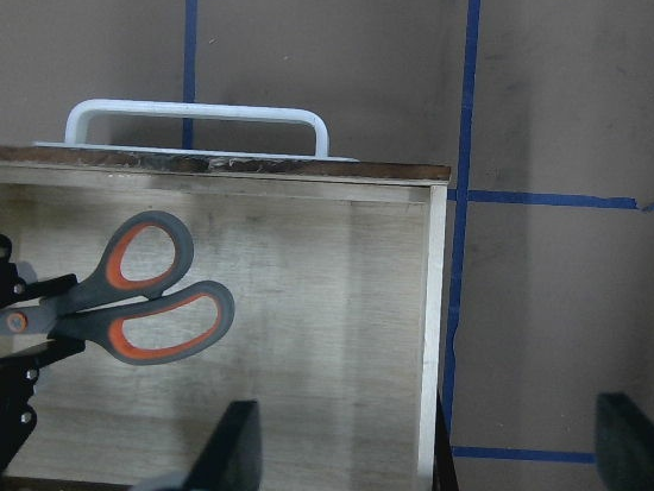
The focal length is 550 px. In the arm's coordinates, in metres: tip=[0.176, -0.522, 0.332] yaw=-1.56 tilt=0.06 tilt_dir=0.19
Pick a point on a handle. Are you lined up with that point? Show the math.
Handle: pixel (101, 325)
Going straight down, the gripper lands at: (407, 276)
Offset right in the image: about -0.167 m
Offset up in the image: about -0.007 m
Image right, in the arm's axes = (cos(yaw), sin(yaw)) = (cos(-1.56), sin(-1.56)) = (0.011, -1.000)
Image up, in the arm's axes = (-sin(yaw), cos(yaw)) = (1.000, 0.011)
Move = offset right * image right + offset up * image up = -0.167 * (0.011, -1.000) + (-0.007) * (1.000, 0.011) = (-0.009, 0.167) m
Target = tip + move = (0.176, -0.522) + (-0.009, 0.167) = (0.167, -0.355) m
Length of the move = sqrt((-0.009)^2 + 0.167^2) = 0.167 m
Lined up (within 0.02 m)? 0.167 >= 0.02, so no
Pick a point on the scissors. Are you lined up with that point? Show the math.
Scissors: pixel (64, 315)
Going straight down, the gripper lands at: (407, 276)
Offset right in the image: about -0.189 m
Offset up in the image: about -0.003 m
Image right, in the arm's axes = (cos(yaw), sin(yaw)) = (cos(-1.56), sin(-1.56)) = (0.011, -1.000)
Image up, in the arm's axes = (-sin(yaw), cos(yaw)) = (1.000, 0.011)
Move = offset right * image right + offset up * image up = -0.189 * (0.011, -1.000) + (-0.003) * (1.000, 0.011) = (-0.005, 0.189) m
Target = tip + move = (0.176, -0.522) + (-0.005, 0.189) = (0.171, -0.333) m
Length of the move = sqrt((-0.005)^2 + 0.189^2) = 0.189 m
Lined up (within 0.02 m)? 0.189 >= 0.02, so no
